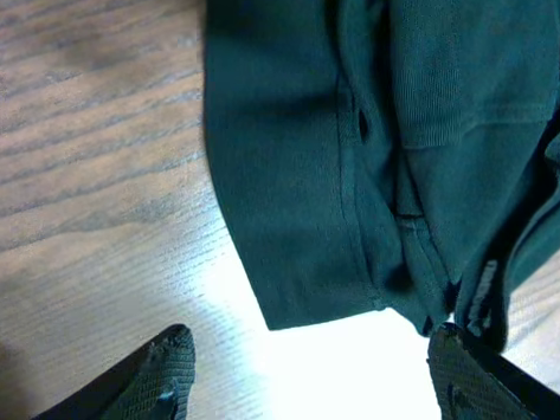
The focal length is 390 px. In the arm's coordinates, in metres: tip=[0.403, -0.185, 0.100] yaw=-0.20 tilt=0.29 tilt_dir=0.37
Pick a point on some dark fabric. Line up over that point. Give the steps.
Dark fabric: pixel (435, 124)
Where the gripper would land: (261, 214)
Offset right in the image ≈ 0.068 m
Offset up in the image ≈ 0.046 m
Image right, in the arm's axes = (cos(yaw), sin(yaw)) = (cos(-0.20), sin(-0.20)) = (0.980, -0.199)
Image up, in the arm's axes = (-sin(yaw), cos(yaw)) = (0.199, 0.980)
Move = offset right · image right + offset up · image up = 0.068 · (0.980, -0.199) + 0.046 · (0.199, 0.980) = (0.076, 0.032) m
Goal = tip + move = (0.403, -0.185) + (0.076, 0.032) = (0.479, -0.153) m
Length of the move = √(0.076² + 0.032²) = 0.082 m
Already lined up (within 0.02 m)? 0.082 ≥ 0.02, so no
